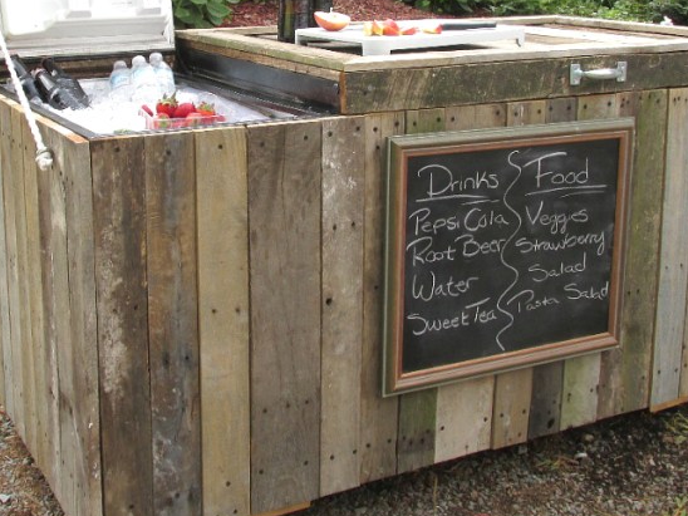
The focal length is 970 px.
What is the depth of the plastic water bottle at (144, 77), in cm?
281.2
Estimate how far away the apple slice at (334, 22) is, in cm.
275.4
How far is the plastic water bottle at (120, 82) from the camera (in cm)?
288.9
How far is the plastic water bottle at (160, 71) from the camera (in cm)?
289.3
